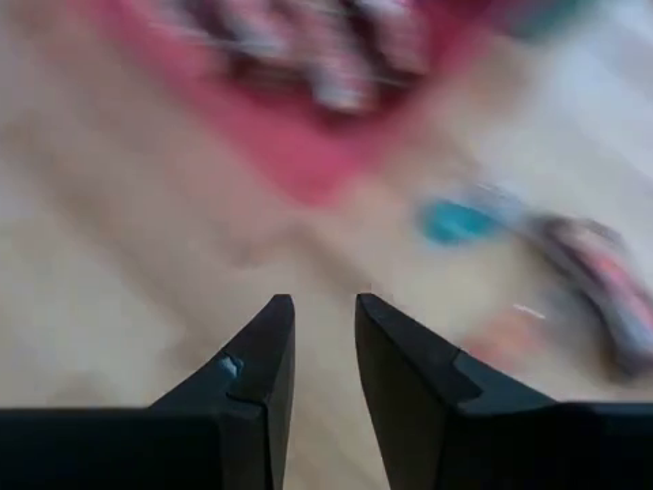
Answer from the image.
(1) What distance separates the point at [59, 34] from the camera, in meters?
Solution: 0.254 m
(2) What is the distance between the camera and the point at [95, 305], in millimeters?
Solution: 220 mm
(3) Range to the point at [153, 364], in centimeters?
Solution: 21.7 cm
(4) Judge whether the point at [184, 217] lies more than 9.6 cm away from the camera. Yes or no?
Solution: yes
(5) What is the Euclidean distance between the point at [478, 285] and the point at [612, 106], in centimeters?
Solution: 15.7 cm
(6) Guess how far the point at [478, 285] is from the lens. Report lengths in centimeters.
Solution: 25.4 cm
